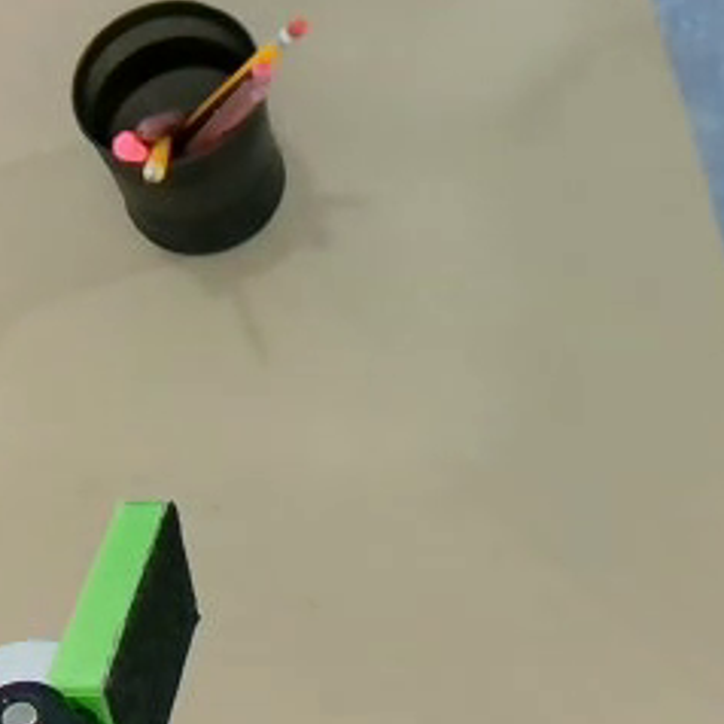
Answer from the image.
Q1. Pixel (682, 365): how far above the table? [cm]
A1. 0.0

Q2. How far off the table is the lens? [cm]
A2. 49.3

